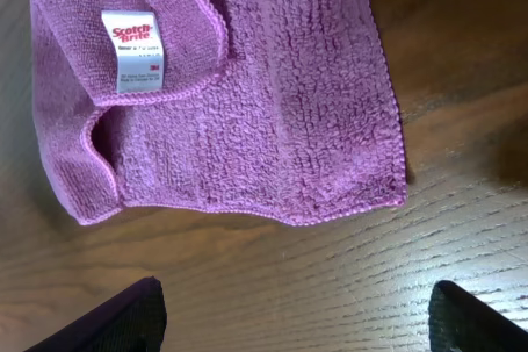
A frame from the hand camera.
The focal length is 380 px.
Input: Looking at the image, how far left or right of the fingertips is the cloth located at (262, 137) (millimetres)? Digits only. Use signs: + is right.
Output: -13
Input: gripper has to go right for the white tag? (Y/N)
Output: N
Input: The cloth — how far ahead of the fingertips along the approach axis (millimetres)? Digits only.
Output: 77
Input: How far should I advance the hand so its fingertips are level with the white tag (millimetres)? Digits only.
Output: 92
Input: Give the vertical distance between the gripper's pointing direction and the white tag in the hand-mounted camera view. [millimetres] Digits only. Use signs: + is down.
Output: -61
